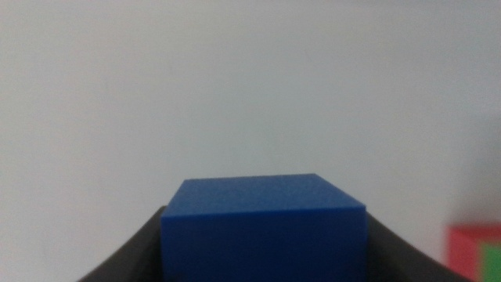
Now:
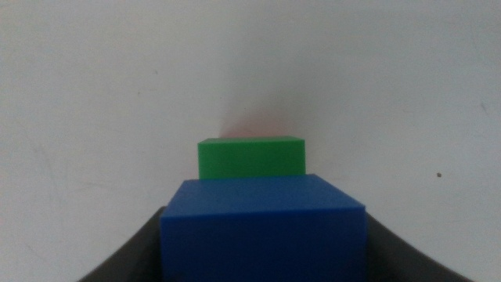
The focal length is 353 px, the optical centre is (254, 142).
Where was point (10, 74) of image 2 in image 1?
hidden
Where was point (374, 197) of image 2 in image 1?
out of view
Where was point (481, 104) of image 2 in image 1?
out of view
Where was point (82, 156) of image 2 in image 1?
hidden
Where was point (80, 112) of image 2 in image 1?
hidden
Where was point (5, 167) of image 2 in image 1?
hidden
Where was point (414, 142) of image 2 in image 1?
out of view
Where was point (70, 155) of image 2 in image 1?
hidden
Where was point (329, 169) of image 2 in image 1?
out of view
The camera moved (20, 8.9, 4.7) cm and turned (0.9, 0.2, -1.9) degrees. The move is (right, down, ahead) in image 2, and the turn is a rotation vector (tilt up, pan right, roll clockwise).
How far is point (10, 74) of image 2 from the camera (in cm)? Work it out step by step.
Same point in image 1: hidden, so can't triangulate
Depth ≈ 25.7 cm
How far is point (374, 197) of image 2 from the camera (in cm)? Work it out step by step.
Same point in image 1: out of view, so can't triangulate
Depth ≈ 26.3 cm
